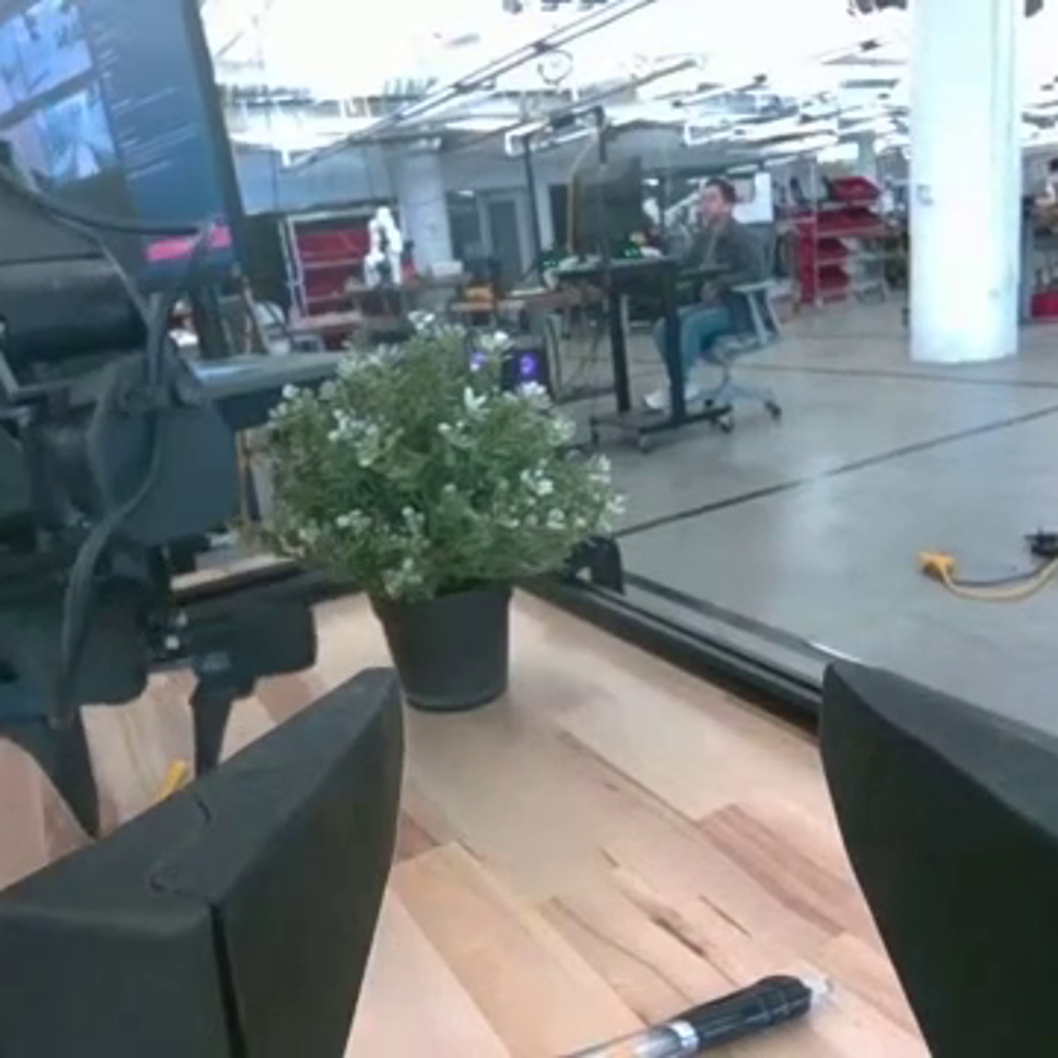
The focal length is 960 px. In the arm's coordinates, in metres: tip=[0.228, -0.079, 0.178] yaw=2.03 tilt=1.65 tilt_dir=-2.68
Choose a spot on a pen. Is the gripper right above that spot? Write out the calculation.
Pen: pixel (774, 1000)
Where the gripper would land: below the image
Gap right in the image: about 0.061 m
Gap up in the image: about 0.159 m
Image right, in the arm's axes = (cos(yaw), sin(yaw)) = (cos(2.03), sin(2.03)) = (-0.443, 0.896)
Image up, in the arm's axes = (-sin(yaw), cos(yaw)) = (-0.896, -0.443)
Move = gap right * image right + gap up * image up = 0.061 * (-0.443, 0.896) + 0.159 * (-0.896, -0.443) = (-0.169, -0.016) m
Goal = tip + move = (0.228, -0.079) + (-0.169, -0.016) = (0.059, -0.095) m
Distance to move = sqrt((-0.169)^2 + (-0.016)^2) = 0.170 m
Lined up (within 0.02 m)? 0.170 >= 0.02, so no
